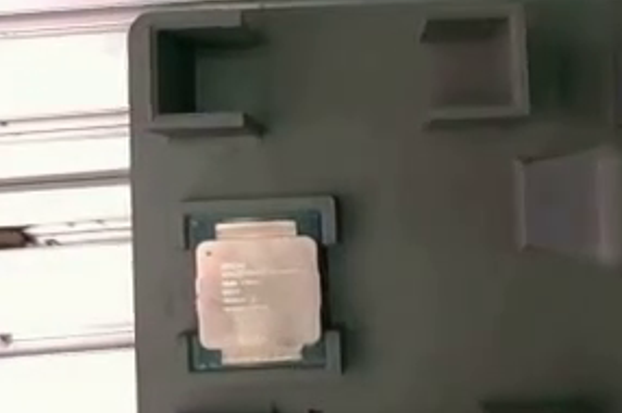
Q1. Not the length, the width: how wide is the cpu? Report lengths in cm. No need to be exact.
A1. Just about 4 cm.

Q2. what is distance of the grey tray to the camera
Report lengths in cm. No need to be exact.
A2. It's roughly 32 cm from the lens.

